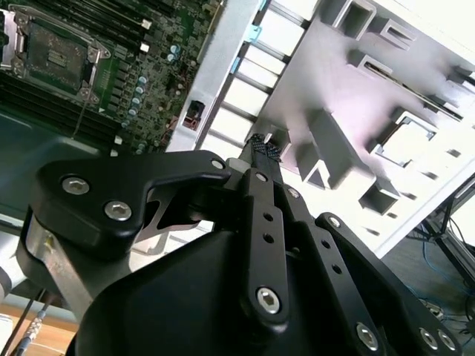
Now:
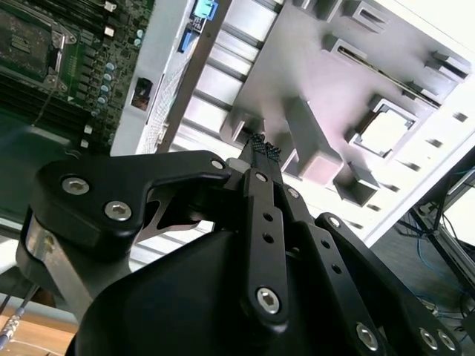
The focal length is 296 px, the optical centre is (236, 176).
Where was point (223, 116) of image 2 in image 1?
[248, 127]
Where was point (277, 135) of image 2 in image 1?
[300, 145]
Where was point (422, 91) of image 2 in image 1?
[445, 104]
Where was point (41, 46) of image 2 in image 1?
[77, 61]
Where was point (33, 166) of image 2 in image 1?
hidden
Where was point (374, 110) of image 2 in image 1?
[396, 122]
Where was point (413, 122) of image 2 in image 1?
[434, 133]
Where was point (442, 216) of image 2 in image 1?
[449, 220]
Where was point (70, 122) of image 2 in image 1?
[101, 132]
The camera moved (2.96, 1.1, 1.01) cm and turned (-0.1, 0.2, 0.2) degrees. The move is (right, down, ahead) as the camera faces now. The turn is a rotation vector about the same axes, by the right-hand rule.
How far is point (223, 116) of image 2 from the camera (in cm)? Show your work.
Same point in image 1: (248, 127)
Lens distortion: small
Without the rotation = (248, 127) rotated by (0.1, -0.2, -0.2) degrees = (247, 126)
Parallax in x = 247 − 223 = 24 px
Pixels from centre = 247 − 236 = 11 px
Depth = (focal length × move right − pixels from centre × move ahead) / parallax = (296 × 2.96 − 11 × 1.01) / 24 = (876.16 − 11.11) / 24 = 865.05 / 24 = 36.0 cm
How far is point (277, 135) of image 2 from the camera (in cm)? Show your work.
Same point in image 1: (300, 145)
Lens distortion: small
Without the rotation = (300, 145) rotated by (0.1, -0.2, -0.2) degrees = (299, 144)
Parallax in x = 299 − 277 = 22 px
Pixels from centre = 299 − 236 = 63 px
Depth = (focal length × move right − pixels from centre × move ahead) / parallax = (296 × 2.96 − 63 × 1.01) / 22 = (876.16 − 63.63) / 22 = 812.53 / 22 = 36.9 cm
